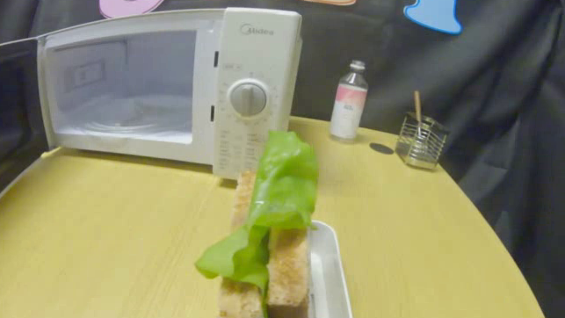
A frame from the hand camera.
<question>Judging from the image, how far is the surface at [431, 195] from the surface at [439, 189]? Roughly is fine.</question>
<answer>5 cm.</answer>
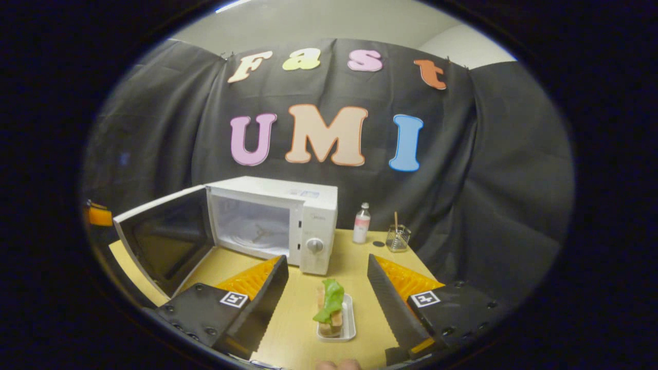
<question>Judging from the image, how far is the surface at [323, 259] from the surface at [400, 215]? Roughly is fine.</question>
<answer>52 cm.</answer>
